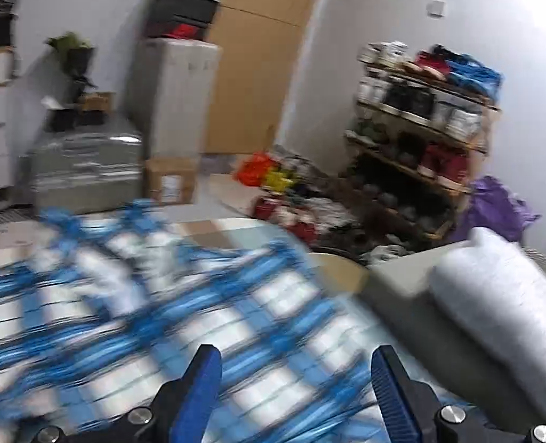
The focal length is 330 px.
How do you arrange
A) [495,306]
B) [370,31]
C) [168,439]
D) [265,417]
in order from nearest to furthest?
[168,439]
[265,417]
[495,306]
[370,31]

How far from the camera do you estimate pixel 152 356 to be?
0.850 feet

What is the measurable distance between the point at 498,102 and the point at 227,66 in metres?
1.57

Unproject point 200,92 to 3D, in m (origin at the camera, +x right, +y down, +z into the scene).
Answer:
(-0.354, -0.636, 1.513)

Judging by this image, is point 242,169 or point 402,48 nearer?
point 402,48

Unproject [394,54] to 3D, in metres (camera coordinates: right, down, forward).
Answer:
(0.559, -0.833, 1.380)

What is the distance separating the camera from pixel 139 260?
0.36 m

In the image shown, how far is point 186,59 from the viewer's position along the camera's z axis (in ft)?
4.53

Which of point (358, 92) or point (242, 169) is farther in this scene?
point (242, 169)

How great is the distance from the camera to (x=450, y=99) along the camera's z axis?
4.060ft

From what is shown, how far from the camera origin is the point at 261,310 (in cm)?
33.3

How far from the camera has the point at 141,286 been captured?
0.33 meters

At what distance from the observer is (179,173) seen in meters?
1.45

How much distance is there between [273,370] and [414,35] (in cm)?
191.1

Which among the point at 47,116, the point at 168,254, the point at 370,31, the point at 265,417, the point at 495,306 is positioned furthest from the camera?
the point at 370,31

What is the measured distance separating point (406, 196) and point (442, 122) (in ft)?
1.32

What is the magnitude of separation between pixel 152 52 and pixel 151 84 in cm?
17.3

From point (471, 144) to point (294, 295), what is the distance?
1.23 metres

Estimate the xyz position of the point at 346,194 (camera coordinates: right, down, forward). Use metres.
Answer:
(0.382, -0.149, 1.706)

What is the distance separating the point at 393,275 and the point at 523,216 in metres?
0.95

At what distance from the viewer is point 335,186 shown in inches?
72.20

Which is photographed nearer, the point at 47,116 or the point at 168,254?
the point at 168,254

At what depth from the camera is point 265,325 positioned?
318 millimetres
